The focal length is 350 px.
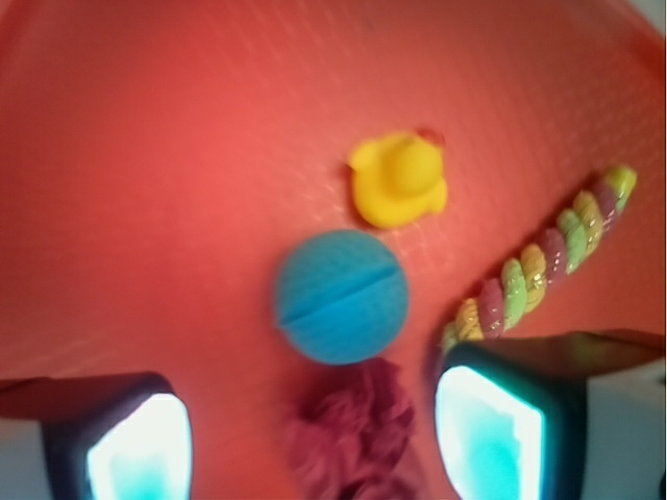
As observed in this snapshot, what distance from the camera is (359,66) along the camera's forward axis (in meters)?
0.123

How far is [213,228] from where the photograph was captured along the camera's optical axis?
0.121 meters

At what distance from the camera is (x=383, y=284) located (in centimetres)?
8.8

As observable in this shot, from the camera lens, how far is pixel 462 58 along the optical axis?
0.126 meters

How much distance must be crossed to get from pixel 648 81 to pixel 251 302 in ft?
0.646

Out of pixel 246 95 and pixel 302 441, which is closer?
pixel 302 441

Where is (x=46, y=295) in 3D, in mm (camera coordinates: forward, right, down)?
(118, -98, 15)

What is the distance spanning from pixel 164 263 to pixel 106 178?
0.118 ft

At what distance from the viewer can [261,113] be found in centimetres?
12.1

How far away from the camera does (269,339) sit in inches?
4.93

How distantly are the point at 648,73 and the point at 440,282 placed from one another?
13.8cm

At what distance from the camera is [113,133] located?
0.117 meters

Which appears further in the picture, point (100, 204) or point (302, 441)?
point (100, 204)

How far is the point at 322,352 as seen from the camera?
9.2 centimetres

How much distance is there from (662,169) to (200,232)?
0.649 feet

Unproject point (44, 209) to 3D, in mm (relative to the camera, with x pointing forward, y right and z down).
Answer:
(116, -97, -16)

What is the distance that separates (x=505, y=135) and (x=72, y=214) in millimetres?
163

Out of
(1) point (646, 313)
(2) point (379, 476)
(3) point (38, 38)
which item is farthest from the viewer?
(1) point (646, 313)

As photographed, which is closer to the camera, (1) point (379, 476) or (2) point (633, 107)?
(1) point (379, 476)

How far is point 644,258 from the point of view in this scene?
0.136 metres

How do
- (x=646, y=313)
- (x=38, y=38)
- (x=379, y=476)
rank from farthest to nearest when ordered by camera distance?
1. (x=646, y=313)
2. (x=38, y=38)
3. (x=379, y=476)

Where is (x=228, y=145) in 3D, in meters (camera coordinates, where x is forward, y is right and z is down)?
(0.121, -0.031, -0.039)

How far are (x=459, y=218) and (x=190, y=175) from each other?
9.9 cm
